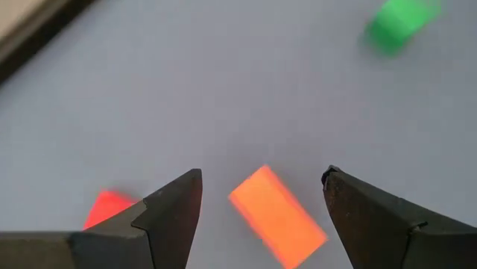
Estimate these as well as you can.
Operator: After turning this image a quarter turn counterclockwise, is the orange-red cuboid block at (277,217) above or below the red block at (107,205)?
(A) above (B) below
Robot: (A)
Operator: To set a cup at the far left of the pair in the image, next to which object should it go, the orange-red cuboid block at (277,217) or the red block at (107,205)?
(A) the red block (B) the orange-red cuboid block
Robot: (A)
